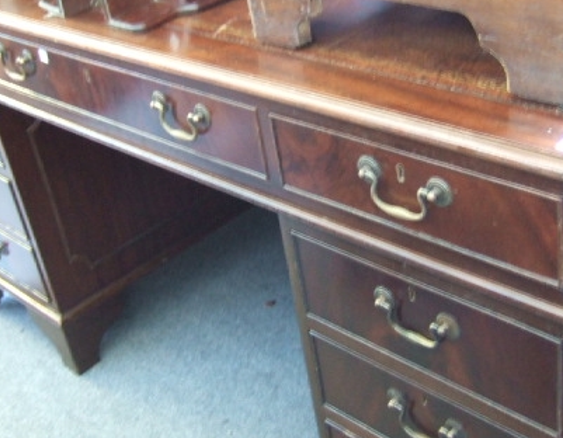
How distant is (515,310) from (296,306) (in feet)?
1.19

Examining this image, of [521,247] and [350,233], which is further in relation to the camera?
[350,233]

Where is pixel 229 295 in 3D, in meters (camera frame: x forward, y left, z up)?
(2.11, 0.12, -0.18)

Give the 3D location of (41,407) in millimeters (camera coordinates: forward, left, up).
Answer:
(1880, 498, -391)

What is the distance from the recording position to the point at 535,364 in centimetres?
94

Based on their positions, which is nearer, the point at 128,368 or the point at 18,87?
the point at 18,87

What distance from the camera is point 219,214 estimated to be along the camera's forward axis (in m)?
2.15

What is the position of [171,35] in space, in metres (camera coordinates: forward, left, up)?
(1.19, 0.14, 0.24)

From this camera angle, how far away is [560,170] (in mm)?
767

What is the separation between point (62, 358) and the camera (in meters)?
1.99

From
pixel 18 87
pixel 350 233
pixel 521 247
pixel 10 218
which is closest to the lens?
pixel 521 247

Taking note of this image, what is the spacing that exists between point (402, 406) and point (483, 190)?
386 millimetres

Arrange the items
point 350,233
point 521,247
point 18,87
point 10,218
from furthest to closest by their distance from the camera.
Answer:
point 10,218 → point 18,87 → point 350,233 → point 521,247

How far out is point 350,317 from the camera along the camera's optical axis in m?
1.14

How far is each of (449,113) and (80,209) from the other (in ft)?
3.77

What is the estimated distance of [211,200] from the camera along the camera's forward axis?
211 cm

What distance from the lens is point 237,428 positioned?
173cm

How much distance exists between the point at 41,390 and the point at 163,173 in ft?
1.75

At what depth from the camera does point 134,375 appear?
1.91 m

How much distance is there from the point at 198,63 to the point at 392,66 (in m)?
0.25

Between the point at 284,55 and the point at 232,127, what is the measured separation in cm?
11

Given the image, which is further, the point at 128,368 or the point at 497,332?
the point at 128,368

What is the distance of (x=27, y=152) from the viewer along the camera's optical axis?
1.74 metres
